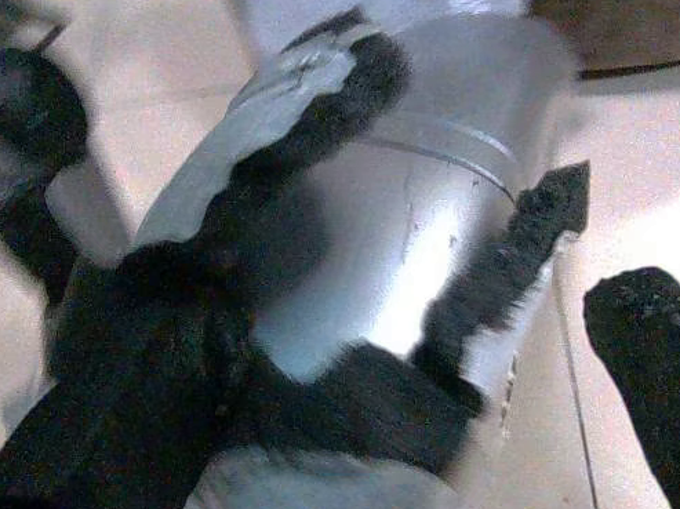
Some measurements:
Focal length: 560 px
* **the point at (7, 4) depth from viewpoint:** 866 millimeters
* **viewer distance to the point at (640, 396):** 84 millimeters
* **lens-to-point at (167, 414) distance:** 74 millimeters
* **the point at (10, 199) depth from viewpoint:** 367 millimeters
* **the point at (195, 342) observed depth:** 80 millimeters
* **far object the point at (65, 178) vs the point at (87, 375):** the point at (65, 178)
